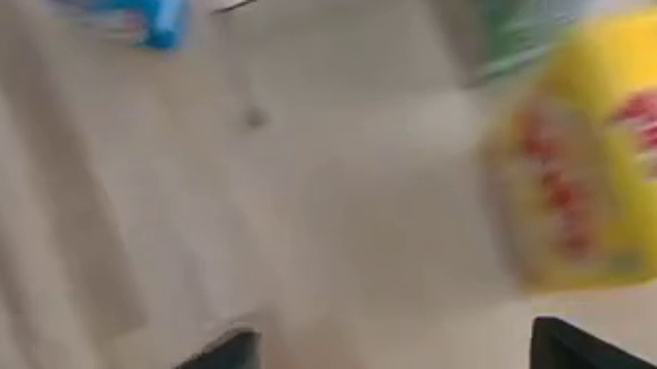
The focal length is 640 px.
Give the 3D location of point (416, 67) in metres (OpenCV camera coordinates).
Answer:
(0.041, -0.054, 0.299)

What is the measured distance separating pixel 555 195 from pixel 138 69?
0.34 m

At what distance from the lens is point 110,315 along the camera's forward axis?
419 millimetres

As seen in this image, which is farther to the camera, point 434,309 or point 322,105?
point 322,105

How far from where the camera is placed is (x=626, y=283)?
177 mm

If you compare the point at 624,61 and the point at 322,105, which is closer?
the point at 624,61

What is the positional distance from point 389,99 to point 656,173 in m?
0.15

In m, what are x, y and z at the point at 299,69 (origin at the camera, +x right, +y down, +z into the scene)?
(-0.013, -0.053, 0.300)

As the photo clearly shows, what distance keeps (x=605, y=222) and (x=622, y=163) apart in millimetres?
23

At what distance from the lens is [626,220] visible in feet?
0.55

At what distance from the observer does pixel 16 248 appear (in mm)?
431

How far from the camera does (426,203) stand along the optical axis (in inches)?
11.18

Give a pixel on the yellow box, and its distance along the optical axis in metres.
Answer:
[642, 148], 0.161 metres

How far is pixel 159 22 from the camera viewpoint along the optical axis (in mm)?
427

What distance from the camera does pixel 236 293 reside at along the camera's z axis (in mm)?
422

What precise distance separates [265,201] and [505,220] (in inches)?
8.02

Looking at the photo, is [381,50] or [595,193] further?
[381,50]

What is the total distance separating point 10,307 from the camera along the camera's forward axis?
42.1 centimetres
